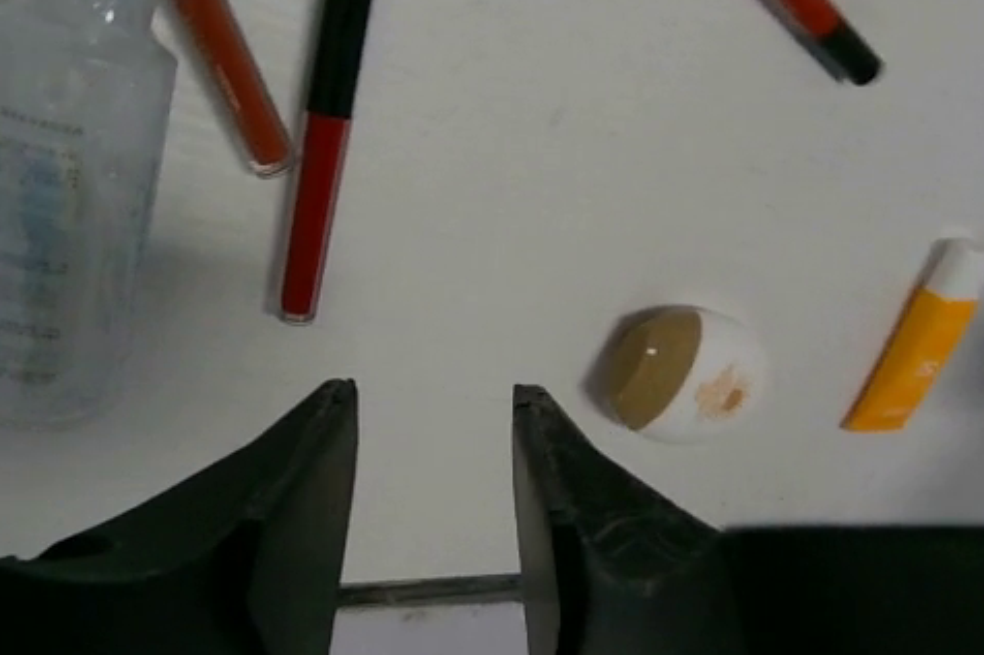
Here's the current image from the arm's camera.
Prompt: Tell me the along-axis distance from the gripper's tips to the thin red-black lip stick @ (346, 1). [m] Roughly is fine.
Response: 0.11 m.

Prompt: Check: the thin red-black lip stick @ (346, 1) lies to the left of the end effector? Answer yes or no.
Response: Yes.

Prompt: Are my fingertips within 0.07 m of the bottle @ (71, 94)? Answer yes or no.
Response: No.

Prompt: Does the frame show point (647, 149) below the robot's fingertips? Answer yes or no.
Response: No.

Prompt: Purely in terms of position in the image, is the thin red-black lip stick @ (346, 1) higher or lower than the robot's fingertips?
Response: Higher.

